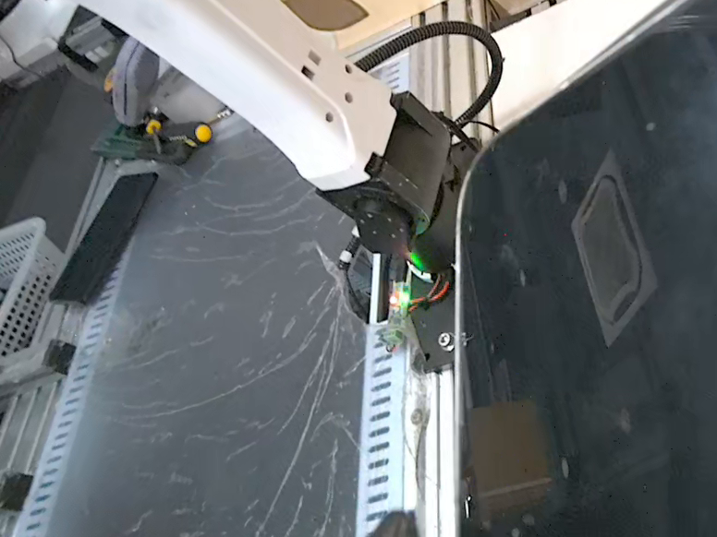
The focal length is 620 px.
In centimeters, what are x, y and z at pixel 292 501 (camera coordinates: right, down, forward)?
(-4.0, 16.3, 53.0)

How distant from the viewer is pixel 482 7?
0.666m

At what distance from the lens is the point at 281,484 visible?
1.783ft

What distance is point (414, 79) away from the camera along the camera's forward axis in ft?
2.149

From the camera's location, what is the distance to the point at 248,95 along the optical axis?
358 mm

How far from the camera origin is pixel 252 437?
58.4cm

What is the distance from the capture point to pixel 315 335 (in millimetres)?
589

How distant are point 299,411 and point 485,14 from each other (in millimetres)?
431

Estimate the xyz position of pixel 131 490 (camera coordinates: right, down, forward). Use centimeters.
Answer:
(-18.2, 17.6, 65.0)

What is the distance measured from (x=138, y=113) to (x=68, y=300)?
0.236 m

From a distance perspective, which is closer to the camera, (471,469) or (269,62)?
(471,469)

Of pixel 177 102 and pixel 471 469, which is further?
pixel 177 102

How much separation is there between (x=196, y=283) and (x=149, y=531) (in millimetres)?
221

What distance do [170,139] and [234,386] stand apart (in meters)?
0.376

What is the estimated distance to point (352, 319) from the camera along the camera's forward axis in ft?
1.865

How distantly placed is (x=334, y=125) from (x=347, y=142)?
1.3 cm

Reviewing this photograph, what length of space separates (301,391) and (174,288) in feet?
0.790

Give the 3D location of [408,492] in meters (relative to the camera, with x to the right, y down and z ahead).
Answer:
(0.041, 0.146, 0.466)

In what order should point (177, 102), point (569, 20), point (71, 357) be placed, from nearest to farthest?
point (569, 20) → point (71, 357) → point (177, 102)

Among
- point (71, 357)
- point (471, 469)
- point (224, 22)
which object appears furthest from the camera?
point (71, 357)

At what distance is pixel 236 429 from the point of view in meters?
0.600

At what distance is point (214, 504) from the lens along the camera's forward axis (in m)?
0.579
